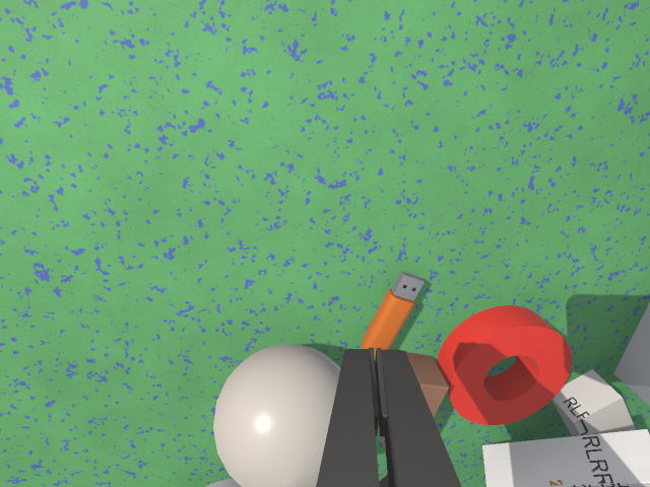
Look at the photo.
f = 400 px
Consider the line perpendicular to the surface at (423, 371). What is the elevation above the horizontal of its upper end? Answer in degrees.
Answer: 0 deg.
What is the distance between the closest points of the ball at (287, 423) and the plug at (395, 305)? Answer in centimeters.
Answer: 2 cm.
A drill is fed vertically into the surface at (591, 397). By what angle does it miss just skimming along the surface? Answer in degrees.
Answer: 0 deg.
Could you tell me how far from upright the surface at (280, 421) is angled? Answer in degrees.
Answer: 41 deg.
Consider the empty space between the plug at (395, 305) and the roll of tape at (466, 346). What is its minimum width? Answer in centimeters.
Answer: 3 cm.
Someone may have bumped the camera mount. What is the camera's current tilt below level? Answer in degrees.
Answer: 65 deg.
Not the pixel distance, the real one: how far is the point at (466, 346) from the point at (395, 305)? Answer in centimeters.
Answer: 5 cm.
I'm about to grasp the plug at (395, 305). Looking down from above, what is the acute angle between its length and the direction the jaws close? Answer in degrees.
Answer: 66 deg.
